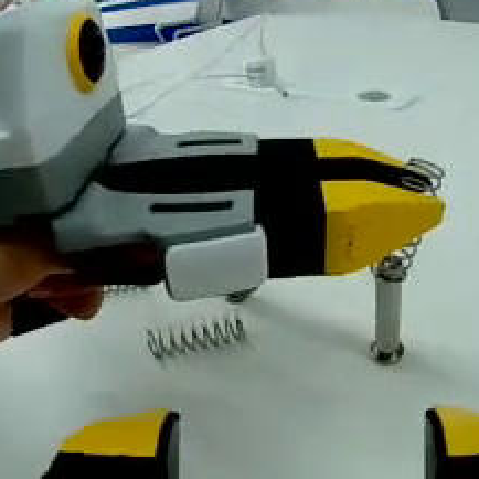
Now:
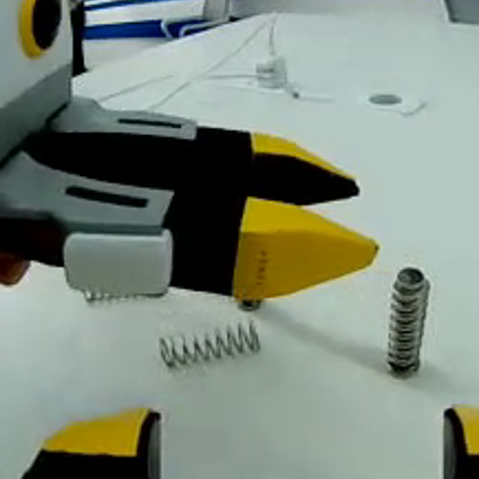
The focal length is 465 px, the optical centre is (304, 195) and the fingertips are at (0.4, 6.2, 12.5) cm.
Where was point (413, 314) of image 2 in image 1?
[395, 303]
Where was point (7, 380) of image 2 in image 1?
[6, 377]
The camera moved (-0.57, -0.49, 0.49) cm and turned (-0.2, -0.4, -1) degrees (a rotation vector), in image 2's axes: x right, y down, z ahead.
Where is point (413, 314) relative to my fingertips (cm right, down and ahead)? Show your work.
In image 1: (395, 303)
Lens distortion: too large to triangulate
Depth ≈ 18.7 cm
Right of the camera ≈ 4.6 cm
Down from the camera ≈ 5.0 cm
Offset = (right, down, depth) − fingertips = (4.6, 5.0, 18.7) − (0.4, 6.2, 12.5) = (4.2, -1.2, 6.2) cm
Would the fingertips close on that exact spot? no
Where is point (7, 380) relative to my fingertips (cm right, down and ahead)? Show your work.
In image 1: (6, 377)
Lens distortion: too large to triangulate
Depth ≈ 20.9 cm
Right of the camera ≈ -16.8 cm
Down from the camera ≈ 10.5 cm
Offset = (right, down, depth) − fingertips = (-16.8, 10.5, 20.9) − (0.4, 6.2, 12.5) = (-17.2, 4.3, 8.4) cm
Would the fingertips close on that exact spot? no
